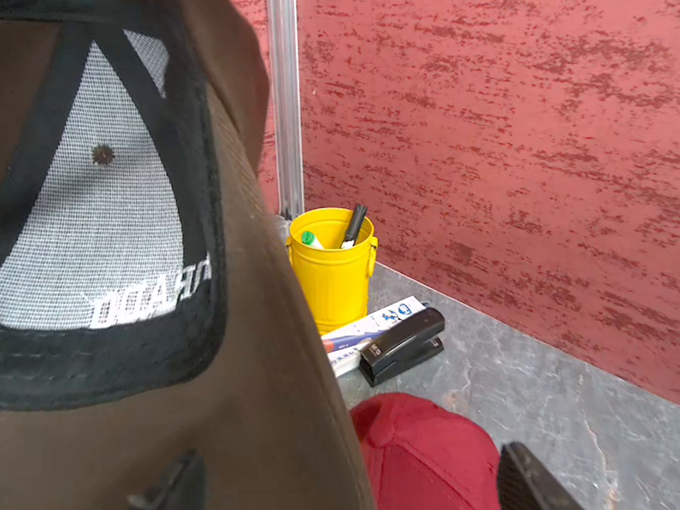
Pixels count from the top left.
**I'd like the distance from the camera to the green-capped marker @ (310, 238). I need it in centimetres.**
roughly 45.2 centimetres

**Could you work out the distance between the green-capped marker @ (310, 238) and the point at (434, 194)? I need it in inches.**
roughly 8.8 inches

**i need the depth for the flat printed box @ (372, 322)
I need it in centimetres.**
roughly 49.8 centimetres

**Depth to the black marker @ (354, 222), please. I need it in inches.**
roughly 19.2 inches

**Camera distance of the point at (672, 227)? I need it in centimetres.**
roughly 41.1 centimetres

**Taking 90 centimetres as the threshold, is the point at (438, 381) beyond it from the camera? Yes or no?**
no

